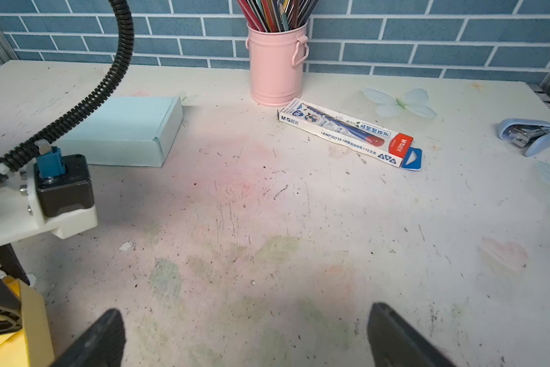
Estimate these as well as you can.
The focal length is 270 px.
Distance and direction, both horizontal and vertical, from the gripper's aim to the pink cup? That's 58 millimeters to the right and 45 millimeters up.
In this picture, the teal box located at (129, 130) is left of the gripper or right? Confirmed: left.
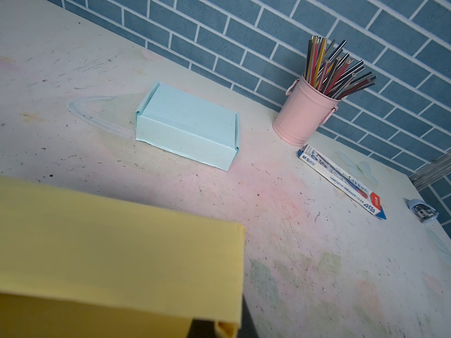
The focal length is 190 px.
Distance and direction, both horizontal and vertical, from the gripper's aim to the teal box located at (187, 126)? That's 44 millimeters to the left and 23 millimeters up.
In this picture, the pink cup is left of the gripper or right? Confirmed: right.
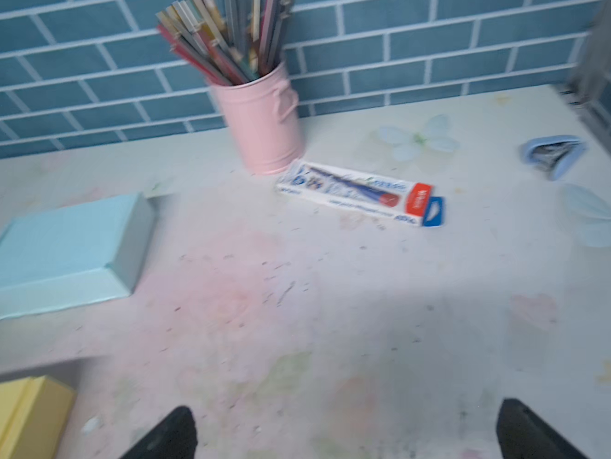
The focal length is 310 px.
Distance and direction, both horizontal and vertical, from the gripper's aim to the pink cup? That's 93 millimeters to the left and 56 millimeters up.
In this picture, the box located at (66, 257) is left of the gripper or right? Confirmed: left.
